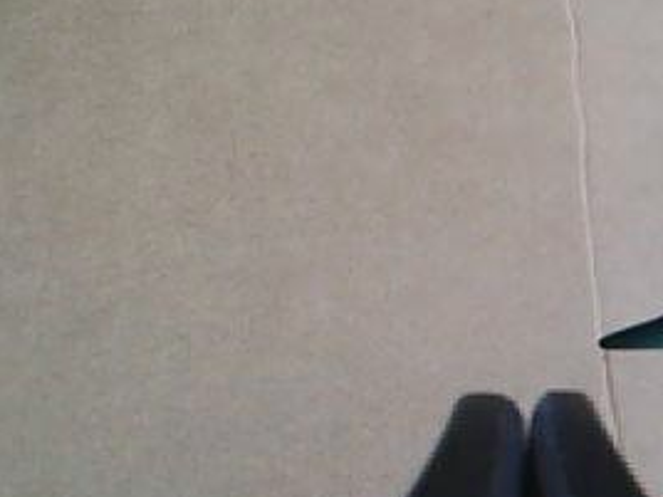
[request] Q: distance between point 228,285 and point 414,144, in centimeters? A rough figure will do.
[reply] Around 5 cm.
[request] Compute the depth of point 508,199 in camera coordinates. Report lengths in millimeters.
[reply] It's 280 mm away.
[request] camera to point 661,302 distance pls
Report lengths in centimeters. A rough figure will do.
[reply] 26 cm from the camera.
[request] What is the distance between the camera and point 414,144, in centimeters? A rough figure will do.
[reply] 29 cm from the camera.
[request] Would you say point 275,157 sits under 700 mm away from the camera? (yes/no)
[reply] Yes
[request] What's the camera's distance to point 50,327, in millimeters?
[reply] 283 mm.
